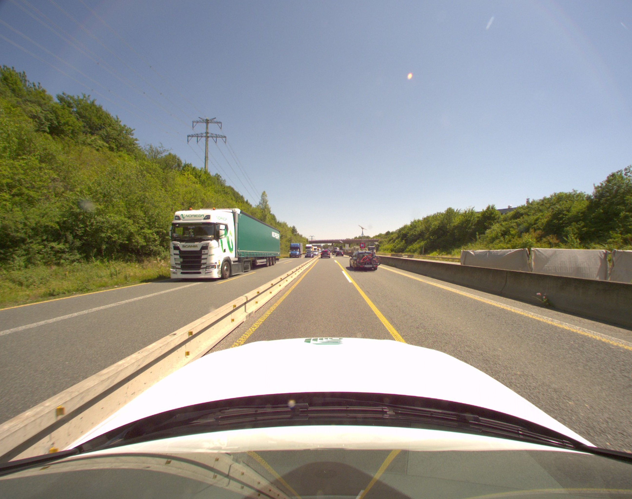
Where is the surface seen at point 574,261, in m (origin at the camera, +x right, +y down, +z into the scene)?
(11.67, 0.58, 10.85)

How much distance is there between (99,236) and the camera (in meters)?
12.8

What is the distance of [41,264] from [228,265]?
25.9 feet

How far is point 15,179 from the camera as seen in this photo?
10244mm

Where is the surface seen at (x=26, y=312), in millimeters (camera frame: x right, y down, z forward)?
(-7598, 1658, 6117)

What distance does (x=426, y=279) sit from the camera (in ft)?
38.9

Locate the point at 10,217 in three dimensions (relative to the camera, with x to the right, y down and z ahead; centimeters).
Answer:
(-1217, -117, 930)

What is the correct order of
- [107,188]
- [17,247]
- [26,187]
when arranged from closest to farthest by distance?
[17,247], [26,187], [107,188]

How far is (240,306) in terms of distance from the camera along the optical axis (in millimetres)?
4906

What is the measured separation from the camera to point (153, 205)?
659 inches

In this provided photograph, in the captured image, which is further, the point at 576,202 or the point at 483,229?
the point at 483,229

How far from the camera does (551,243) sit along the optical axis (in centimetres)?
3198

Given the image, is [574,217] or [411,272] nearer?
[411,272]

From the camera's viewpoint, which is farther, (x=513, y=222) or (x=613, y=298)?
(x=513, y=222)

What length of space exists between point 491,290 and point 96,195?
19659 mm

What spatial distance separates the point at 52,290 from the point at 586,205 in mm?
50939

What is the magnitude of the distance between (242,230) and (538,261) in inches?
631

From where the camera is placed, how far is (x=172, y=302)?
23.8ft

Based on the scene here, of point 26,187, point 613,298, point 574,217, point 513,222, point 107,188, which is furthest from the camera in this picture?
point 513,222

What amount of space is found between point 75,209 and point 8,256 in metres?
3.01

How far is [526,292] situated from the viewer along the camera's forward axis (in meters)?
7.04

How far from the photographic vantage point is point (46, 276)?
9679mm

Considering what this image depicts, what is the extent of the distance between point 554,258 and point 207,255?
55.4 feet
